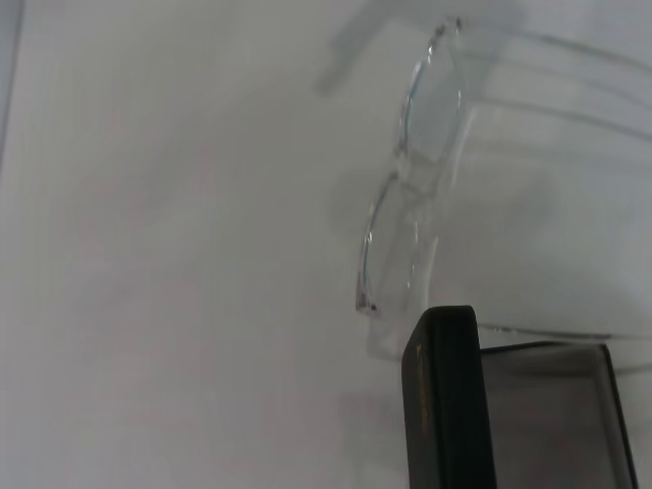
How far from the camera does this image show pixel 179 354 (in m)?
0.359

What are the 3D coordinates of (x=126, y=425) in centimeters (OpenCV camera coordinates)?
(-11.0, 10.2, 35.7)

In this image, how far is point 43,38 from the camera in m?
0.543

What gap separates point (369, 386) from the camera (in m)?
0.302

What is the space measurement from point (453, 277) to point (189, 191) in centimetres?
18.6

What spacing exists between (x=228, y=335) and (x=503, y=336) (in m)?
0.150

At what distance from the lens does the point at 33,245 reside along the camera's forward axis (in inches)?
17.72

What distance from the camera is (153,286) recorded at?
0.385 meters

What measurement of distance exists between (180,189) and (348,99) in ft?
0.408

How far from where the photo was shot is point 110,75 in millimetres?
483

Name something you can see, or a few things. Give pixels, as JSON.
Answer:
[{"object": "glasses", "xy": [416, 172]}]

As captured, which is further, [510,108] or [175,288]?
[175,288]

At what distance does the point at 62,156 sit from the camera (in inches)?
18.61

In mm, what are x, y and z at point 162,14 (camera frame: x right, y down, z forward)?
(-120, -178, 479)

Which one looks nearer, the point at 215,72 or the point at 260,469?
the point at 260,469

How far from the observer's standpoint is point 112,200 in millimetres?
431

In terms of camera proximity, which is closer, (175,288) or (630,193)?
(630,193)

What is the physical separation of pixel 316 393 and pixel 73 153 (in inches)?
11.01
